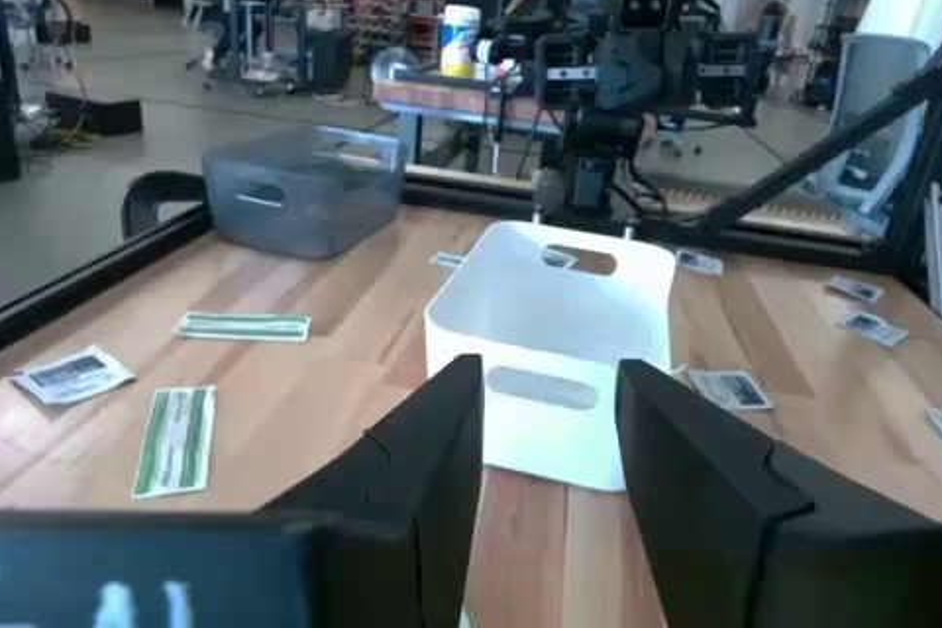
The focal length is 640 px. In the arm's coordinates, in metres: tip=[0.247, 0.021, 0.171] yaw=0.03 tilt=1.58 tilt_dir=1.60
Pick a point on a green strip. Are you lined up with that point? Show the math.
Green strip: pixel (154, 434)
Spot straight below the gripper: below the picture
Offset right in the picture ≈ -0.186 m
Offset up in the picture ≈ 0.204 m
Picture right, in the arm's axes = (cos(yaw), sin(yaw)) = (cos(0.03), sin(0.03)) = (1.000, 0.030)
Picture up, in the arm's axes = (-sin(yaw), cos(yaw)) = (-0.030, 1.000)
Move = offset right · picture right + offset up · picture up = -0.186 · (1.000, 0.030) + 0.204 · (-0.030, 1.000) = (-0.192, 0.198) m
New position = tip + move = (0.247, 0.021) + (-0.192, 0.198) = (0.055, 0.219) m
Distance to move = √((-0.192)² + 0.198²) = 0.276 m
Lined up (within 0.02 m)? 0.276 ≥ 0.02, so no
